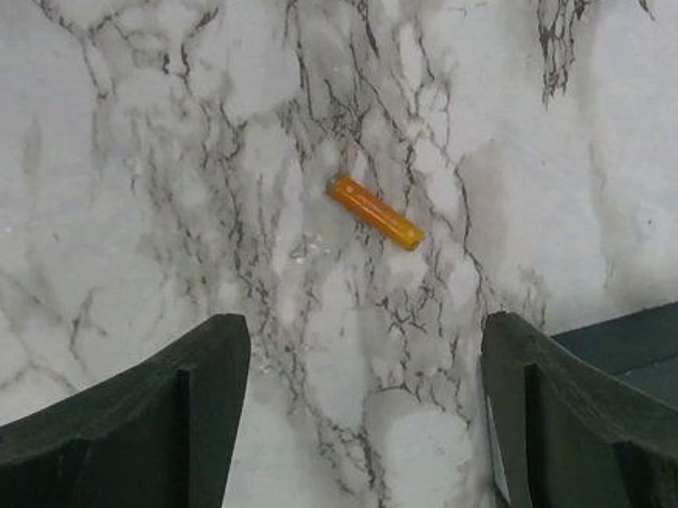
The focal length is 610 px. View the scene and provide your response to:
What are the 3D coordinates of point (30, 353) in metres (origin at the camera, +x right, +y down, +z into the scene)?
(-0.115, 0.037, 0.238)

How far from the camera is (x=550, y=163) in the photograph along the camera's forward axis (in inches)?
9.90

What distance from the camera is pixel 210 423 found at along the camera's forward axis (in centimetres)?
11.5

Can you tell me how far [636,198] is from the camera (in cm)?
26.4

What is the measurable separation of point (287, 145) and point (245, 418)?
116 mm

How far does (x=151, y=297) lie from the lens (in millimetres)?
239

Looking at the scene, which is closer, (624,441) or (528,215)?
(624,441)

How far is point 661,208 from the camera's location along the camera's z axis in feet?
0.88

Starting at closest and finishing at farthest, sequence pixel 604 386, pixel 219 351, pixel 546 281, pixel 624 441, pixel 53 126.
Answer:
pixel 624 441, pixel 604 386, pixel 219 351, pixel 53 126, pixel 546 281

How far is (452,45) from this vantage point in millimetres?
230

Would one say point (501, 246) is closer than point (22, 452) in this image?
No

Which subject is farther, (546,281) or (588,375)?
(546,281)

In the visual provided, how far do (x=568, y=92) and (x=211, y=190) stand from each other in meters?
0.15

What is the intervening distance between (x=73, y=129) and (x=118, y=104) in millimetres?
18

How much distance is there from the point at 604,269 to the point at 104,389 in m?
0.23

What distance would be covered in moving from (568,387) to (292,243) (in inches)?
6.42

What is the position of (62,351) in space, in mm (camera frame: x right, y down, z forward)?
(-104, 37, 240)

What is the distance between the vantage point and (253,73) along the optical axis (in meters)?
0.22

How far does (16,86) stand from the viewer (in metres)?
0.21

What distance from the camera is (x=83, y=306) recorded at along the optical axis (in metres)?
0.24

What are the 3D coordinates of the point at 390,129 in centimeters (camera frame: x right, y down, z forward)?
(2.0, -4.8, 23.6)

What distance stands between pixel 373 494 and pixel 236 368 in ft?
0.58

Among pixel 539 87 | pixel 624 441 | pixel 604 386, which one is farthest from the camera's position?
pixel 539 87
